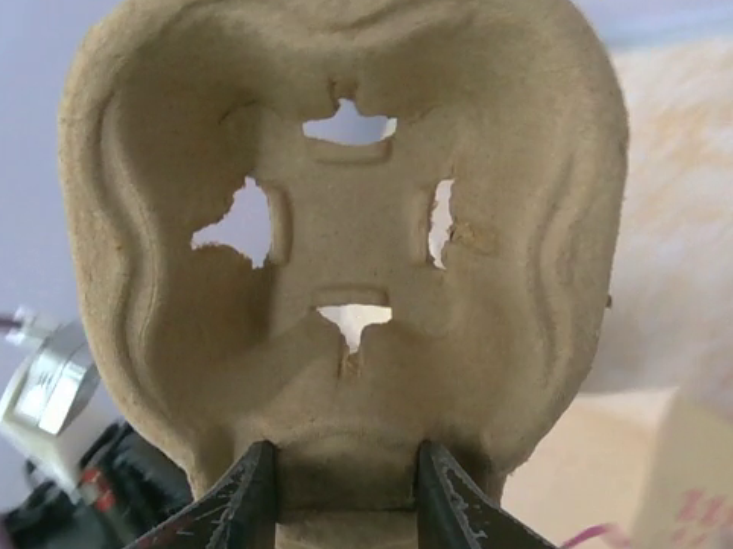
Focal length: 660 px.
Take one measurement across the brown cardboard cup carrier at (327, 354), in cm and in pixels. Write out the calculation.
True span ≈ 9.9 cm
Edge pixels: (95, 354), (592, 354)
Apparent span = 592 − 95 = 497 px
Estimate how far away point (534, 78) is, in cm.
11.9
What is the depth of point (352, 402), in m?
0.15
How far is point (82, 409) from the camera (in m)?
0.30
